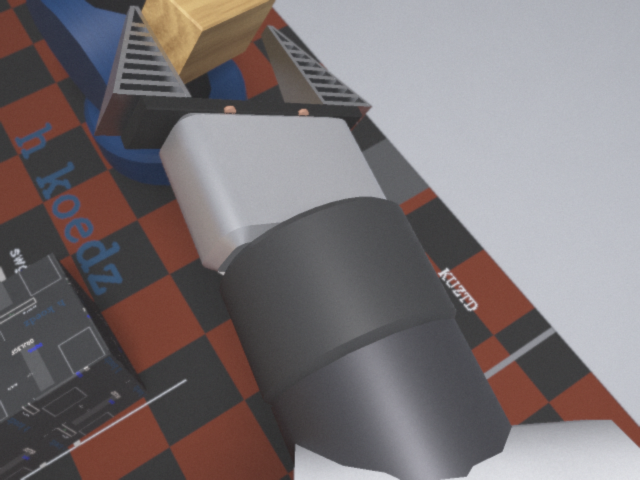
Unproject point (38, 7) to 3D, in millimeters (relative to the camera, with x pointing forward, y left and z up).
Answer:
(370, 159, 131)

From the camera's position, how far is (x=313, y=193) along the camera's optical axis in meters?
0.230

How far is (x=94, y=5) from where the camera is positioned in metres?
0.355

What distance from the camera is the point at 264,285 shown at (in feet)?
0.657

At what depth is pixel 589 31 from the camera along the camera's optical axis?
1.362m

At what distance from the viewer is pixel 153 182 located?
1.513ft

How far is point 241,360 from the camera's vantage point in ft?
1.329

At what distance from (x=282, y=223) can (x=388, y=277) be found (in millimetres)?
37

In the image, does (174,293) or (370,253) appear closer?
(370,253)

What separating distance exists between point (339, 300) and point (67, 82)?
411 mm

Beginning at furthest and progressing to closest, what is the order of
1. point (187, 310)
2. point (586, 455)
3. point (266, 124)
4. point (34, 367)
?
point (187, 310)
point (34, 367)
point (266, 124)
point (586, 455)

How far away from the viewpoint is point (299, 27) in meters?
1.391

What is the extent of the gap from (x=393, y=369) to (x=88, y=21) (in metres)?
0.271

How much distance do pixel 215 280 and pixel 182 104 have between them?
22.2 cm

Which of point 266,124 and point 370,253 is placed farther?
point 266,124

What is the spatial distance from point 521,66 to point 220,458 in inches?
45.46

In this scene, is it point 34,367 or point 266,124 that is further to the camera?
point 34,367

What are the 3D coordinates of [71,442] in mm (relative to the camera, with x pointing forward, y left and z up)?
(380, 144, -117)

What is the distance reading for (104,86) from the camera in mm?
371

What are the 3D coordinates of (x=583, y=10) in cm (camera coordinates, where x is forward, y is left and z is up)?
(139.1, -55.9, 48.7)

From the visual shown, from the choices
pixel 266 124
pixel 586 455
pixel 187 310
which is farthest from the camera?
pixel 187 310

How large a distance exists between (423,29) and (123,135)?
125.2 cm

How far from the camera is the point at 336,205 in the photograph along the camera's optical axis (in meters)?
0.203
